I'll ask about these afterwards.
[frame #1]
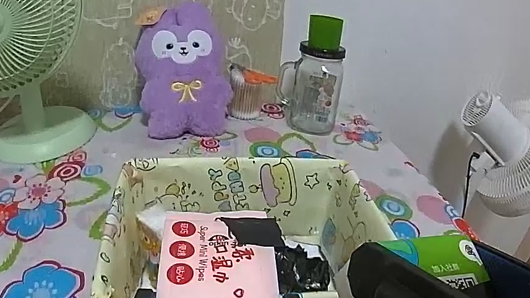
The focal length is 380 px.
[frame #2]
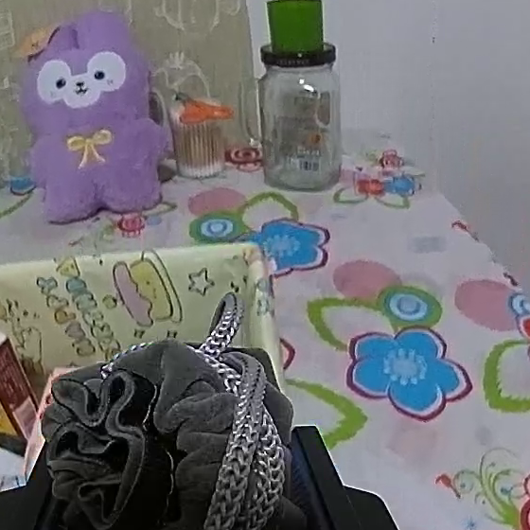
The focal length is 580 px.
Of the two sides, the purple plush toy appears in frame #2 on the left.
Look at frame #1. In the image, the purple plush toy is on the left.
